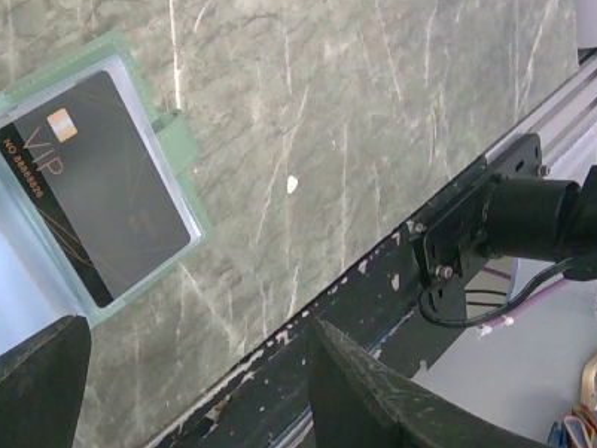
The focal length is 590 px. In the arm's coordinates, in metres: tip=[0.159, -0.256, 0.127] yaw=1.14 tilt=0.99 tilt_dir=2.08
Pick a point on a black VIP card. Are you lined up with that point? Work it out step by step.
Black VIP card: at (79, 160)
Going straight down, the gripper lands at: (39, 281)
Gap right in the image: about 0.016 m
Gap up in the image: about 0.048 m
Image right, in the arm's axes = (cos(yaw), sin(yaw)) = (cos(1.14), sin(1.14)) = (0.418, 0.909)
Image up, in the arm's axes = (-sin(yaw), cos(yaw)) = (-0.909, 0.418)
Move = gap right * image right + gap up * image up = 0.016 * (0.418, 0.909) + 0.048 * (-0.909, 0.418) = (-0.037, 0.035) m
Target = tip + move = (0.159, -0.256) + (-0.037, 0.035) = (0.122, -0.221) m
Distance to move = sqrt((-0.037)^2 + 0.035^2) = 0.051 m
Lined up (within 0.02 m)? 0.051 >= 0.02, so no
